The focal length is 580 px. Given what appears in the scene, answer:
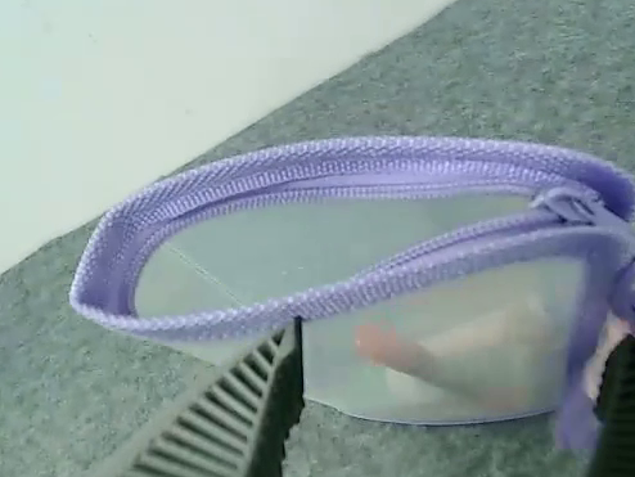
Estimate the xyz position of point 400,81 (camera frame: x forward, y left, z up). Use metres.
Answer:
(0.489, -0.070, 0.132)

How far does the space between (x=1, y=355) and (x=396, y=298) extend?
40.5 centimetres

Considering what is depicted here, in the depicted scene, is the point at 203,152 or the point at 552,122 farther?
the point at 203,152

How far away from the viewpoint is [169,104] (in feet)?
1.576

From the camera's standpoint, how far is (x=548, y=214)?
113mm

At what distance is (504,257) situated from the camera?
4.51 inches

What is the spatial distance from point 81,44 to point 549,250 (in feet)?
1.331

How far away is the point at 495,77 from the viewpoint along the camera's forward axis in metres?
0.451

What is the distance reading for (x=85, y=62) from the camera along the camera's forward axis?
436mm

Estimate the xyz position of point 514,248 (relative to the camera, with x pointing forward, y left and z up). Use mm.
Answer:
(112, -39, -2)

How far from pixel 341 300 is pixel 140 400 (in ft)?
0.947

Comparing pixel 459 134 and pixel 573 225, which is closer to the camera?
pixel 573 225

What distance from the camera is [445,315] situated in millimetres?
136

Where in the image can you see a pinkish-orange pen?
(433, 360)

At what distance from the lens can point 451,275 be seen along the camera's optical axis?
0.118 meters

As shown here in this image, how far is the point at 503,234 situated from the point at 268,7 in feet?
1.328

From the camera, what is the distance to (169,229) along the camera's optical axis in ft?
0.487

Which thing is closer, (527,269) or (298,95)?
(527,269)
